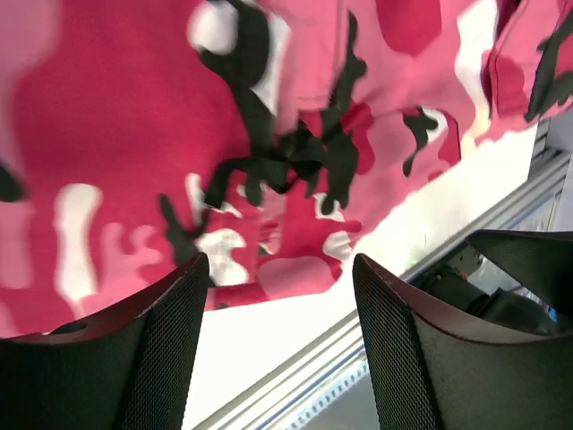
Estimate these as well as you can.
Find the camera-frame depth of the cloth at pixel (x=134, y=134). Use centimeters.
Maybe 17.6 cm.
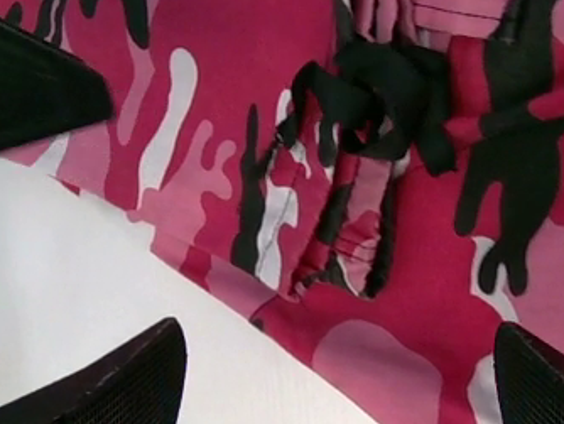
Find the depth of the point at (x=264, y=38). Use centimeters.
Maybe 28.9 cm.
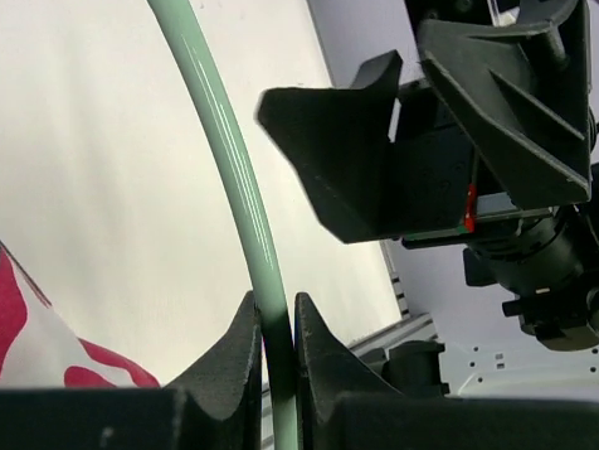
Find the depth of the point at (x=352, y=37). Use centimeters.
Maybe 99.7 cm.
